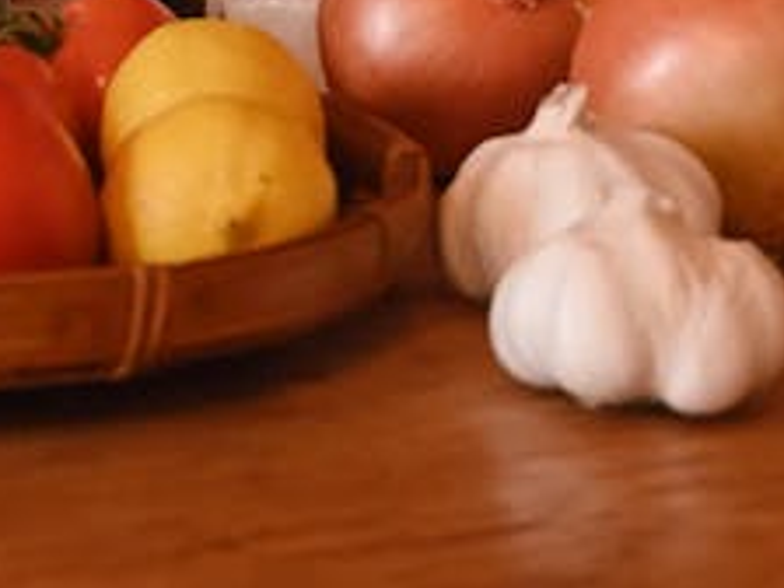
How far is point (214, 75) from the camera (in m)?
0.812
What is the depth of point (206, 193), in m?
0.760
